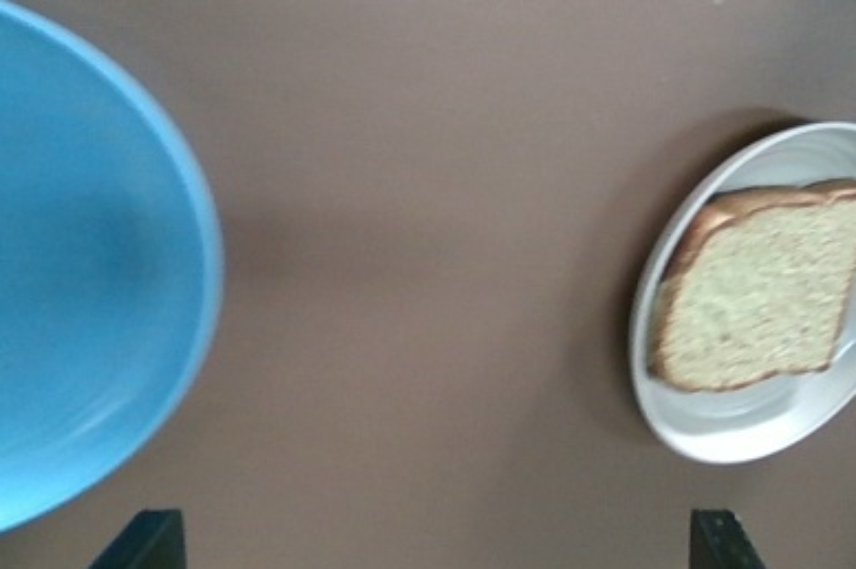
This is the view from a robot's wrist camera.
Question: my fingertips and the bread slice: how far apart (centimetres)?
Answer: About 31.2 cm.

